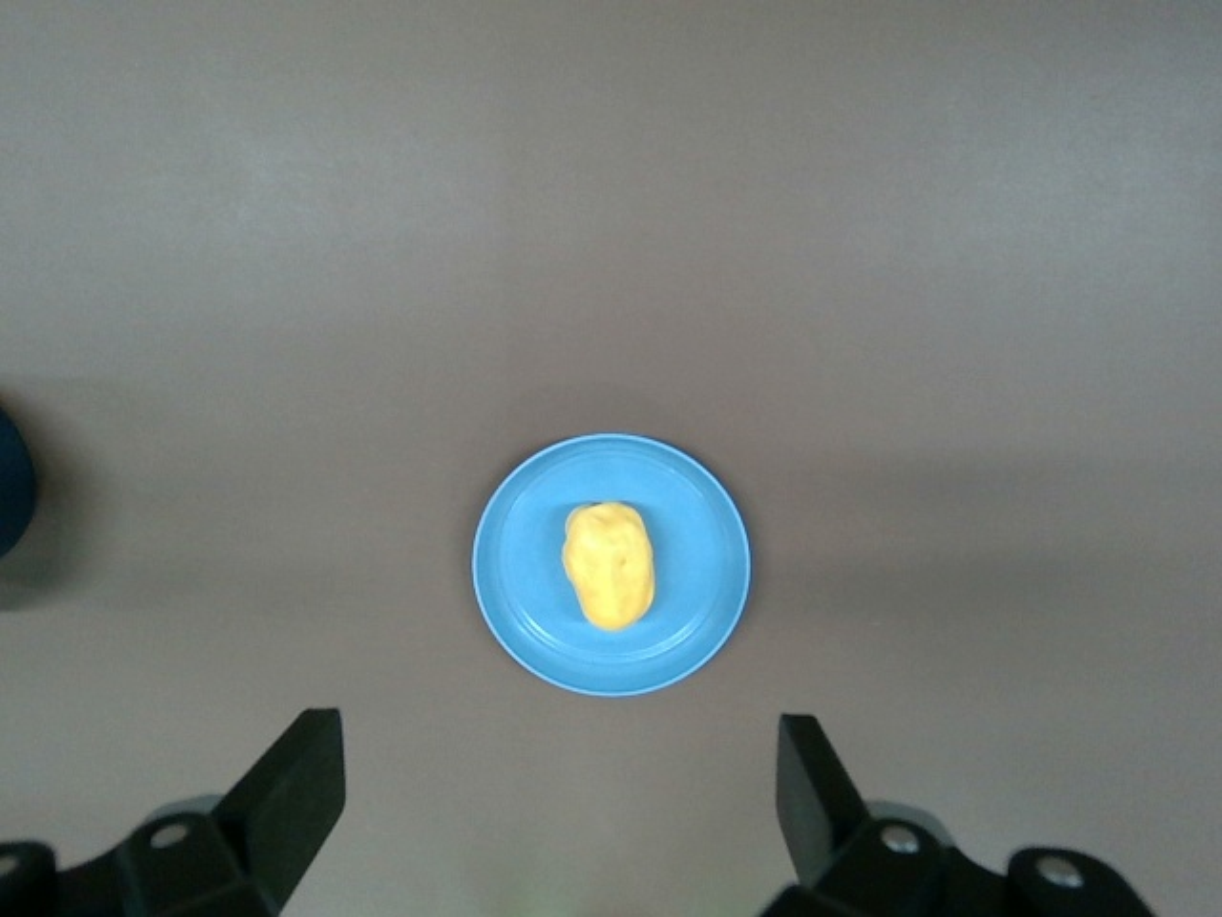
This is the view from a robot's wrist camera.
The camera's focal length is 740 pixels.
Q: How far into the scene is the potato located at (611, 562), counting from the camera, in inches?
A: It's about 19.4 inches away.
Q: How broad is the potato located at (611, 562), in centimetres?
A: 6.1 centimetres wide.
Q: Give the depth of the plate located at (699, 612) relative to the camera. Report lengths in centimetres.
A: Maybe 54.6 centimetres.
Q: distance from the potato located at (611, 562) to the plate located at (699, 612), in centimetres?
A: It's about 9.5 centimetres.
